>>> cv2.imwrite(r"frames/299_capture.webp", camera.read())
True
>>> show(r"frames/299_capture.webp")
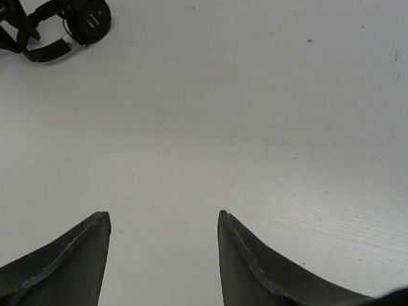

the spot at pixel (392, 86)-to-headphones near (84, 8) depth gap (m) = 0.12
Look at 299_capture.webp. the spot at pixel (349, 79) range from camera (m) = 0.49
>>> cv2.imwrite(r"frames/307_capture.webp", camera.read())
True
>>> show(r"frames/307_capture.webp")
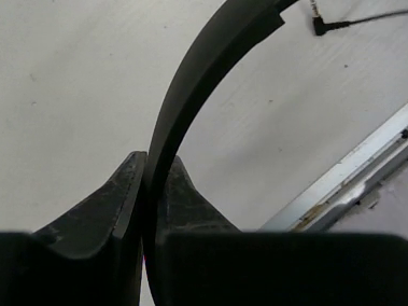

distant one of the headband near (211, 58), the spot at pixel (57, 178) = spot at pixel (57, 178)
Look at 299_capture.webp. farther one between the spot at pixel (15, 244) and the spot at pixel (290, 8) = spot at pixel (290, 8)
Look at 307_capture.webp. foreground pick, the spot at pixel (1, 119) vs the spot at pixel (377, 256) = spot at pixel (377, 256)
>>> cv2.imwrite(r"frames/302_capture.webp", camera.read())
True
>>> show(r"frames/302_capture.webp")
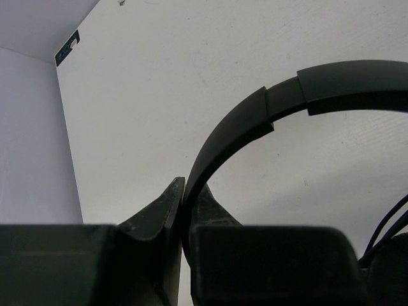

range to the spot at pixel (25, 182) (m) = 0.50
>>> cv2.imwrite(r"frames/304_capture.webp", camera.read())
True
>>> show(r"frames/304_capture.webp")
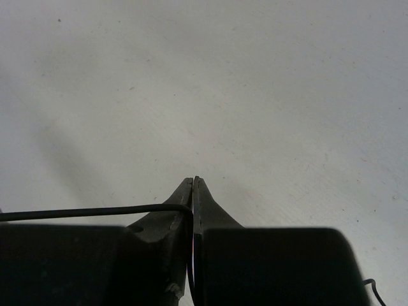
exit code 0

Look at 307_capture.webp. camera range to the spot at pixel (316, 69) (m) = 0.31
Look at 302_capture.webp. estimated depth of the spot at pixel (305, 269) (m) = 0.03
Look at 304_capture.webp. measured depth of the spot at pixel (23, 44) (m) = 0.38
